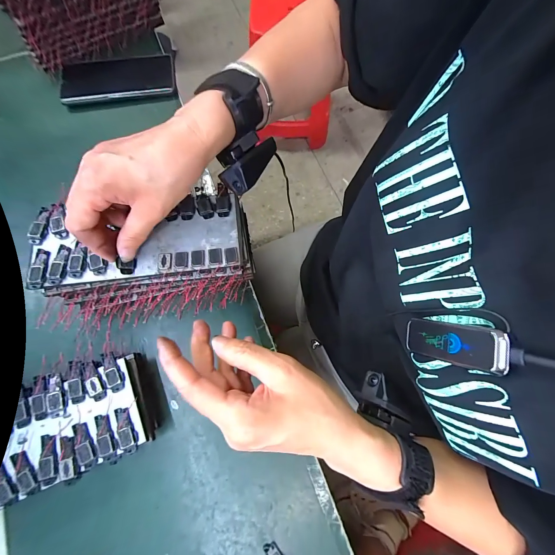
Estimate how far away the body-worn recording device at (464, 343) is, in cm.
18.5
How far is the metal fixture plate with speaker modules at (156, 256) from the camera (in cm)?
27.4
